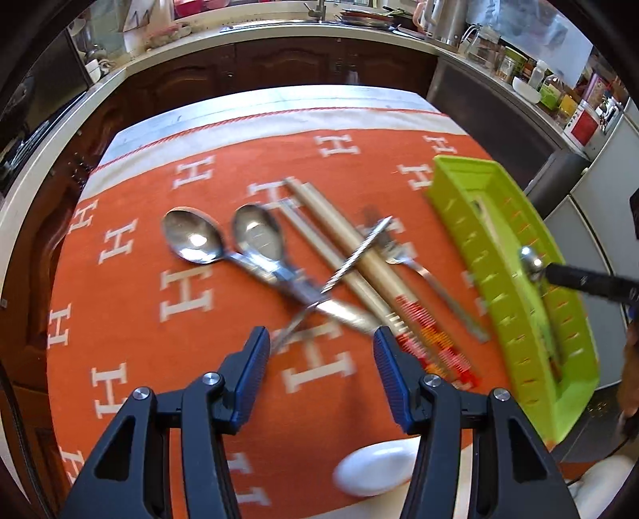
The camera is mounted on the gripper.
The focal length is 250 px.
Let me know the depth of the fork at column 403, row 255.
20.4cm
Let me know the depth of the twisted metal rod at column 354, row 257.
19.2cm
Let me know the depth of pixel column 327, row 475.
12.2cm
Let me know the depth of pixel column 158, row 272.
18.0cm
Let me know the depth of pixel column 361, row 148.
27.7cm
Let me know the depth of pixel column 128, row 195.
22.1cm
